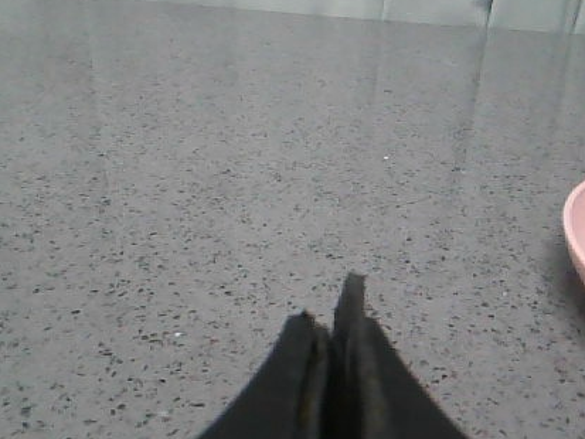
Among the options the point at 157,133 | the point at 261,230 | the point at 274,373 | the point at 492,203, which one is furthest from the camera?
the point at 157,133

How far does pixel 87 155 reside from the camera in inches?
15.01

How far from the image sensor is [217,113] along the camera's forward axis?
0.45 m

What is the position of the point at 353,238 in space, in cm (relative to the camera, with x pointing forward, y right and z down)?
(30.9, 2.7, 0.9)

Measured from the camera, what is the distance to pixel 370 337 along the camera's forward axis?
0.11 meters

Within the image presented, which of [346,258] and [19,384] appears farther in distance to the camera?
[346,258]

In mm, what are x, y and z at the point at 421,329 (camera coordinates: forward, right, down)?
(251, 47, 40)

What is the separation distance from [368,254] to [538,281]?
0.07 metres

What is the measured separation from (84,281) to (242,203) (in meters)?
0.09

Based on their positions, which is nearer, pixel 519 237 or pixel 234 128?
pixel 519 237

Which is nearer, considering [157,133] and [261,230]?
[261,230]

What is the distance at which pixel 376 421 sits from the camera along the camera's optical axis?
0.275ft

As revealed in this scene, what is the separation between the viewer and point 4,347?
236mm

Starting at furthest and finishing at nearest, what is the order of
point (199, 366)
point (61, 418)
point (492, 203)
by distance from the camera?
point (492, 203)
point (199, 366)
point (61, 418)

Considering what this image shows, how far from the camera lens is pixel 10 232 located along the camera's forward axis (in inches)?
11.95

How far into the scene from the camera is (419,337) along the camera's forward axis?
0.25 m

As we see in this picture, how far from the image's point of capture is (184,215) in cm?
32.3

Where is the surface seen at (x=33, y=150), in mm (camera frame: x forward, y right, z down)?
(384, -138, -37)

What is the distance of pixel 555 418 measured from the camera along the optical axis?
21.2 cm

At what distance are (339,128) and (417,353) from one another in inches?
8.90

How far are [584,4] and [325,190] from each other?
0.53 meters

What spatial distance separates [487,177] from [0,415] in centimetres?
26.7

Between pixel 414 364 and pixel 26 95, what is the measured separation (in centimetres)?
34.0
